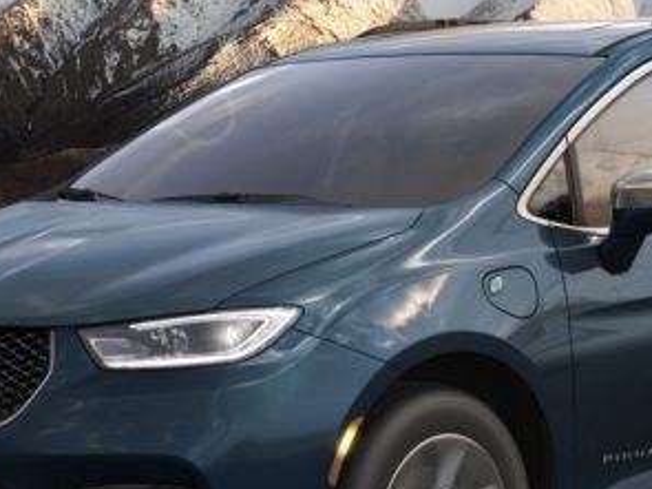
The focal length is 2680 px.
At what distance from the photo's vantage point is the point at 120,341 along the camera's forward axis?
625 cm

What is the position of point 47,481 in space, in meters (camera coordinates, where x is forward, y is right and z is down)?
(6.28, -0.66, 0.56)

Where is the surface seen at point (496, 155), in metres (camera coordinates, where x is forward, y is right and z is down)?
(7.05, 0.44, -0.23)

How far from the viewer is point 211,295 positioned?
6.28 meters

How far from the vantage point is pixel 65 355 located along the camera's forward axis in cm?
628

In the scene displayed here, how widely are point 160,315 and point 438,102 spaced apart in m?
1.53

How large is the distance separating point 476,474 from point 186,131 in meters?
1.82

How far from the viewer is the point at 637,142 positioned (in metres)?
7.37

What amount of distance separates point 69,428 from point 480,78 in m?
1.89

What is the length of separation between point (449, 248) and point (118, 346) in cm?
91

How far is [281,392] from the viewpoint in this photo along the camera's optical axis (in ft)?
20.4

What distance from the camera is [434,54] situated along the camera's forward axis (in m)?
7.84

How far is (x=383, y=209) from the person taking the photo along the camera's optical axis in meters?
6.87

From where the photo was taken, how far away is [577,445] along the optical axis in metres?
6.87

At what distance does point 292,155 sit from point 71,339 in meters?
1.40

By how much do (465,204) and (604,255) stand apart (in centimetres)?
43

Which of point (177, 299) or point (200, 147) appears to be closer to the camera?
point (177, 299)

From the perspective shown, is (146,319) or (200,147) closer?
(146,319)

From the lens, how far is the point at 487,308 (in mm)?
6626

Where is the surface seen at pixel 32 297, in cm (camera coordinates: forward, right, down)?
(640, -70, 13)
